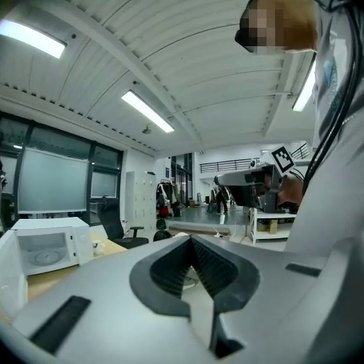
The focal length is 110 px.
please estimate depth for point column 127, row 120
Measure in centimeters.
About 231.0 cm
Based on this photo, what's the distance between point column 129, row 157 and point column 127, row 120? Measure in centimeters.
About 124.3 cm
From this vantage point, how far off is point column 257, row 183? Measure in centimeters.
About 20.1 cm
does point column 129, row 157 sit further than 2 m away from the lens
Yes
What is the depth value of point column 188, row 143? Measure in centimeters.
About 369.0 cm
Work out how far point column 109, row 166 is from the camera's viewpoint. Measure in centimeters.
About 303.2 cm
